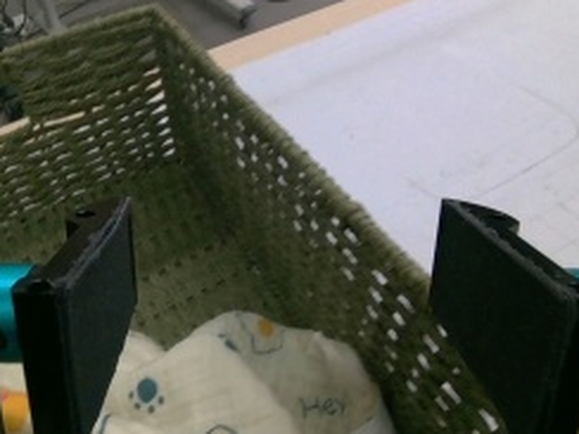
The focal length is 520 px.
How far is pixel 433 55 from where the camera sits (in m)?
0.463

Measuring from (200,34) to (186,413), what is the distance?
1.717 m

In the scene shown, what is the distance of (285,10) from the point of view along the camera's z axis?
184.8 centimetres

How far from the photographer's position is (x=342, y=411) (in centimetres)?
21.3

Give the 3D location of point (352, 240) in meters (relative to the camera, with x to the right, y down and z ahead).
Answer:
(0.022, 0.008, 0.186)

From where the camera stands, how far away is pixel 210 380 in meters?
0.216

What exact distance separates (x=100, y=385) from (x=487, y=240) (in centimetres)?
6.7

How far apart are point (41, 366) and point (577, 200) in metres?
0.354

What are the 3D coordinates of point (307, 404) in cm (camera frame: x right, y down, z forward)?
(0.7, 8.1, 22.5)

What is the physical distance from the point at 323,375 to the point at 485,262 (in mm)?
154

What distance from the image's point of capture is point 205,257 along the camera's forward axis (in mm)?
308

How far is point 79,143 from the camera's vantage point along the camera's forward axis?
31.6cm

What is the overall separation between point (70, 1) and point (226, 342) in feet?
7.004

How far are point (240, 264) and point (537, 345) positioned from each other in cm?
23.8

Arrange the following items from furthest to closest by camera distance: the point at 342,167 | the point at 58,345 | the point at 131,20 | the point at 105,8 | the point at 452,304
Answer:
the point at 105,8 > the point at 342,167 > the point at 131,20 > the point at 452,304 > the point at 58,345

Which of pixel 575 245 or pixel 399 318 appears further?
pixel 575 245

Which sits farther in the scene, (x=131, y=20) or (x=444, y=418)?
(x=131, y=20)

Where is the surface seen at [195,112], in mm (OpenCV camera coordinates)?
(-54, -59, 288)

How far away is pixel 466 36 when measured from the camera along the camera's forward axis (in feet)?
1.586

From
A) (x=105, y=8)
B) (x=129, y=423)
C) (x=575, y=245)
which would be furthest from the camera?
(x=105, y=8)

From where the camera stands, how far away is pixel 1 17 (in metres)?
1.818

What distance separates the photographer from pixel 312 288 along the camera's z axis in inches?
9.45

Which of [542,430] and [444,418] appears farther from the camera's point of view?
[444,418]
